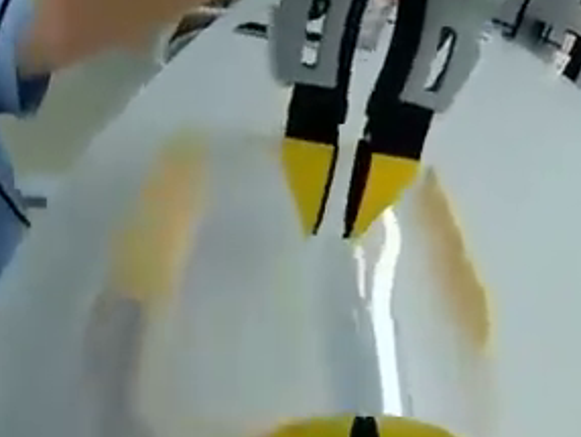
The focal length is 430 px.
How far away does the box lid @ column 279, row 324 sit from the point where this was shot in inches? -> 9.8
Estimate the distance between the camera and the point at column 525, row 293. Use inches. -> 11.8
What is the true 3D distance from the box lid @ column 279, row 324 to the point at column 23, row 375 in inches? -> 6.1
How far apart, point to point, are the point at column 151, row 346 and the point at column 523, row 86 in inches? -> 40.9
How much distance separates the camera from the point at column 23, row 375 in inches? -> 7.4
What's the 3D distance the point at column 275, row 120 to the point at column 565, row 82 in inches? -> 48.8
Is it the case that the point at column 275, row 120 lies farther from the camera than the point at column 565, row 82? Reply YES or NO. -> NO.
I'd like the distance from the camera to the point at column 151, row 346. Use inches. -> 8.7
